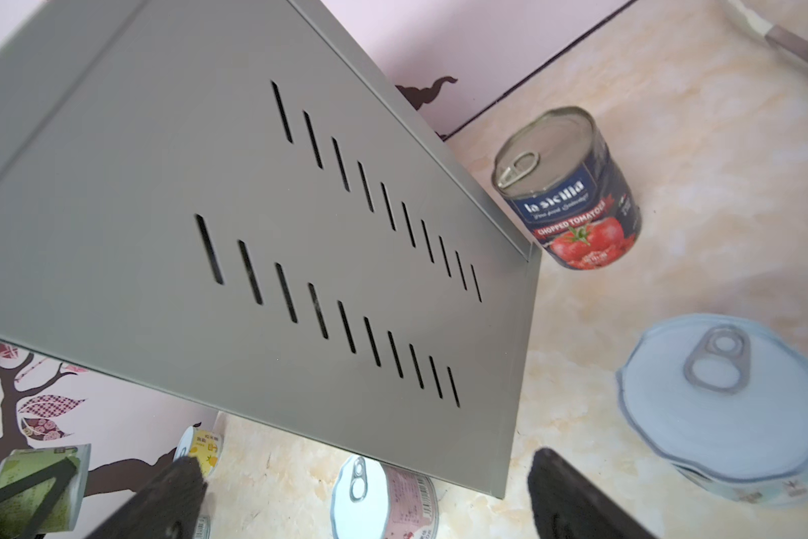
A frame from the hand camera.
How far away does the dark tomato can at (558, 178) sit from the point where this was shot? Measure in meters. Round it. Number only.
0.23
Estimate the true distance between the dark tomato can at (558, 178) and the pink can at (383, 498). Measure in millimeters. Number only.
259
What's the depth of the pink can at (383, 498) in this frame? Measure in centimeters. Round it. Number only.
27
